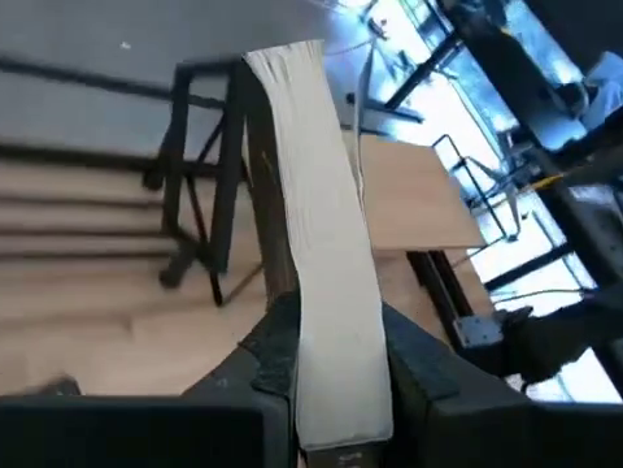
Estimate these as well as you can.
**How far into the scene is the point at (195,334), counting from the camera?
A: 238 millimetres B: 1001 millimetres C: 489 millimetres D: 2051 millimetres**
C

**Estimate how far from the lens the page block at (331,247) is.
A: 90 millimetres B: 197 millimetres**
A

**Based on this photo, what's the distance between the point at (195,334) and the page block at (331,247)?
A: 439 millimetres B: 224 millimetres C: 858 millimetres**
A

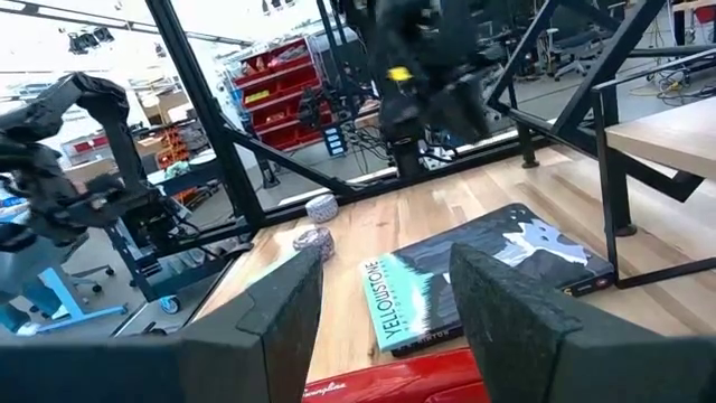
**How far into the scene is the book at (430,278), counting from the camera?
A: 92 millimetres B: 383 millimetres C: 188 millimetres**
B

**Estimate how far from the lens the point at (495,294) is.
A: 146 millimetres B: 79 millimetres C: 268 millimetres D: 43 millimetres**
B

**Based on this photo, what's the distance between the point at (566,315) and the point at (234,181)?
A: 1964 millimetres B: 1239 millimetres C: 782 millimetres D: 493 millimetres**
C

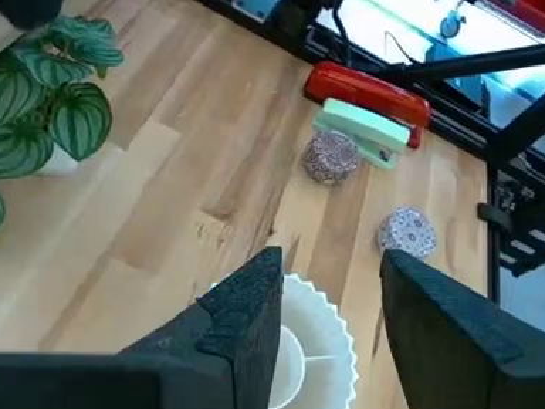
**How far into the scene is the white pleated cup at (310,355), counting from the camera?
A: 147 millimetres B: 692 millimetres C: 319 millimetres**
C

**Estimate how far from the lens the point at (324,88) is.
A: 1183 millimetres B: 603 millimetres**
B

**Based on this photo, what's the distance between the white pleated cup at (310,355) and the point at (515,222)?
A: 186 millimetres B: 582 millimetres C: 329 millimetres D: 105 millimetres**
B

